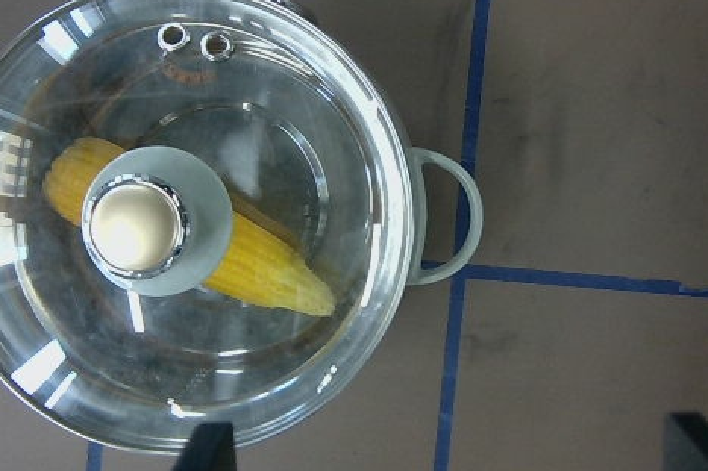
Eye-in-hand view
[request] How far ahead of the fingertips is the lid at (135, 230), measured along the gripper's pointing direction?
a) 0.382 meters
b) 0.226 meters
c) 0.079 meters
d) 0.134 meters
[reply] d
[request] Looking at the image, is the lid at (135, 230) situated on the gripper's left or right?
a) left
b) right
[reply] a
